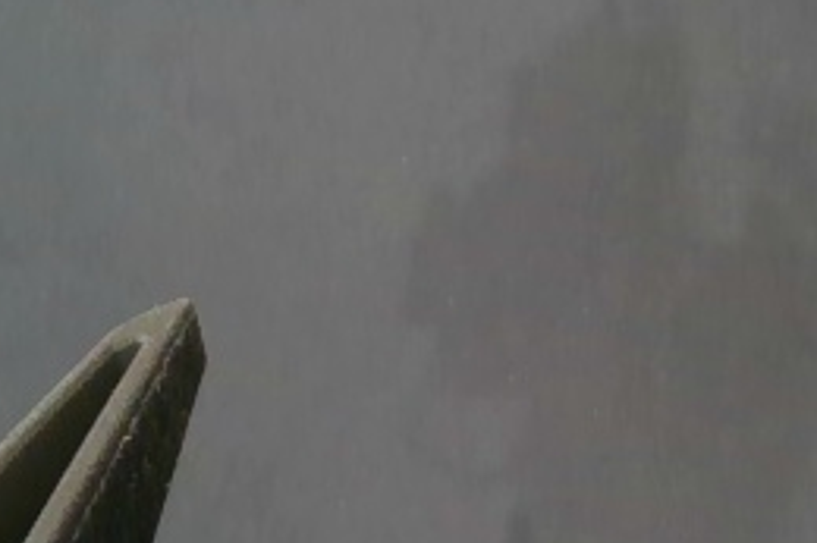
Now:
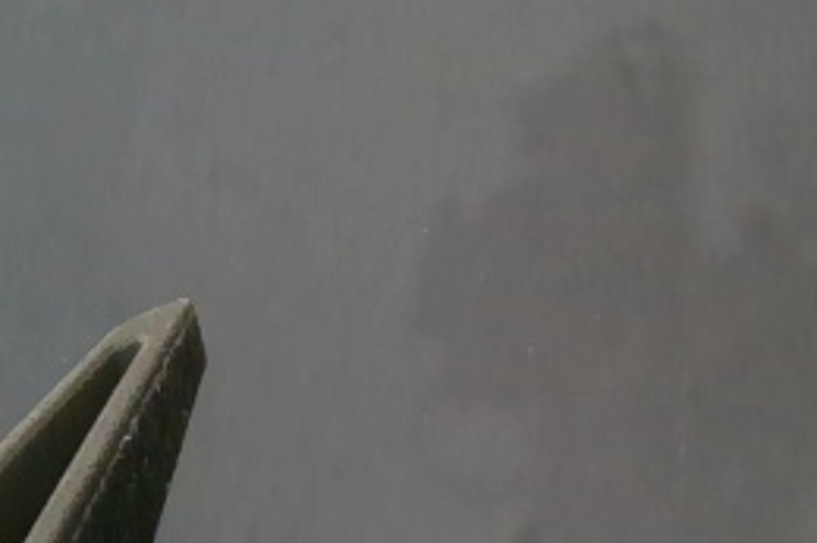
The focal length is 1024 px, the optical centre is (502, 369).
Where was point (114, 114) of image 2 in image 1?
[90, 47]
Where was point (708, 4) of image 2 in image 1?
out of view
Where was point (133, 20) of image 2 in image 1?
out of view
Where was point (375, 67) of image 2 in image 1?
out of view
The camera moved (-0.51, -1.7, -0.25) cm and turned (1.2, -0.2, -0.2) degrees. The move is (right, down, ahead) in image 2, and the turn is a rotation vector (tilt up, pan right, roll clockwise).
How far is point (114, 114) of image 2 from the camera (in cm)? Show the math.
Match in image 1: (90, 47)
Lens distortion: small
Without the rotation = (90, 47) rotated by (-1.2, 0.2, 0.2) degrees = (98, 69)
Disparity in y = 69 - 114 = -45 px
Pixels from centre = 69 - 369 = -300 px
Depth = (focal length · move down - pixels from centre · move ahead) / disparity = (1024 · (-1.7) - (-300) · (-0.25)) / (-45) = (-1740.8 - 75) / (-45) = -1815.8 / (-45) = 40.4 cm
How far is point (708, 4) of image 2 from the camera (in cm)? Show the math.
Match in image 1: out of view, so can't triangulate
Estimated depth ≈ 35.4 cm
